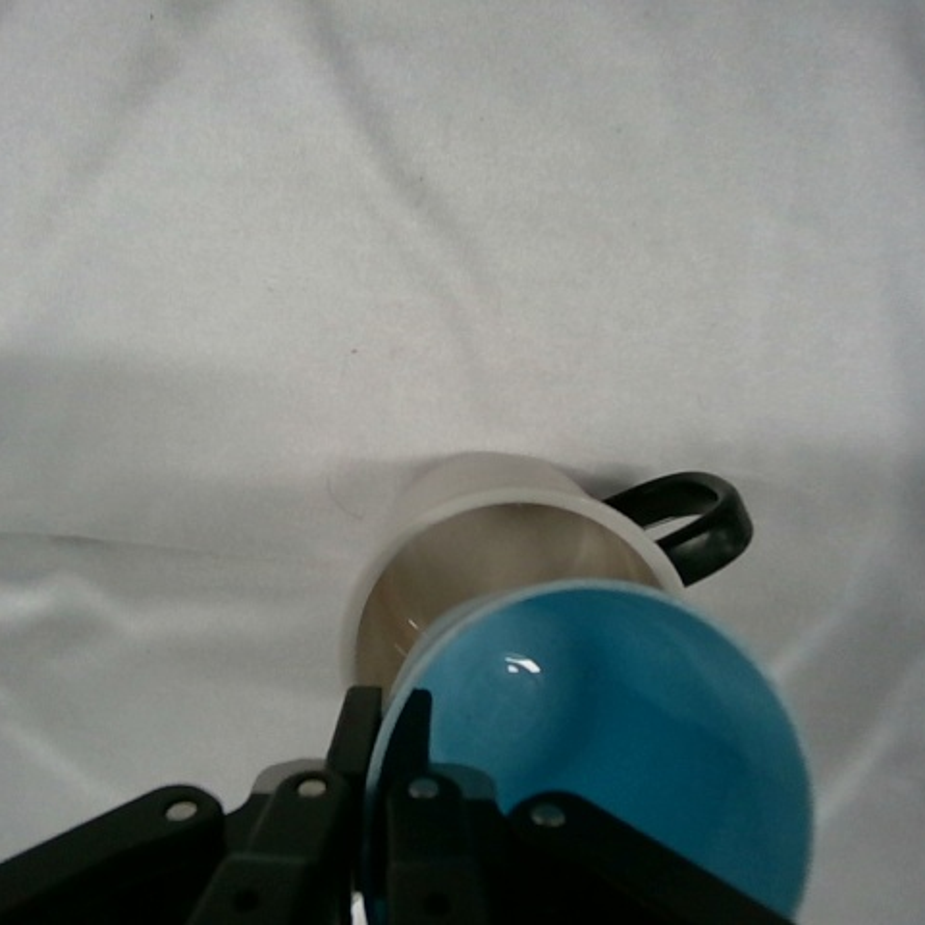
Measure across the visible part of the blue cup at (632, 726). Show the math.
Real span ≈ 7.9 cm
Opposite edges: (406, 661), (806, 777)
Span in the image = √((806 − 406)² + (777 − 661)²) = 416 px
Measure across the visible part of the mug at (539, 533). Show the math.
Real span ≈ 12.9 cm
Opposite edges: (353, 595), (716, 476)
Span in the image = √((716 − 353)² + (595 − 476)²) = 382 px
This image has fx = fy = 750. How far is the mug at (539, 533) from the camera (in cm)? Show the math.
Distance from the camera = focal length × real span / span in the image = 750 × 12.9 / 382 = 25.3 cm
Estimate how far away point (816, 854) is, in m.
0.302
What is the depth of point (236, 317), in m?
0.265
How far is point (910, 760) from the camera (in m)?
0.294
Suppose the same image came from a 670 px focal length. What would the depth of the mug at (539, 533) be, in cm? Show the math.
Distance from the camera = focal length × real span / span in the image = 670 × 12.9 / 382 = 22.6 cm
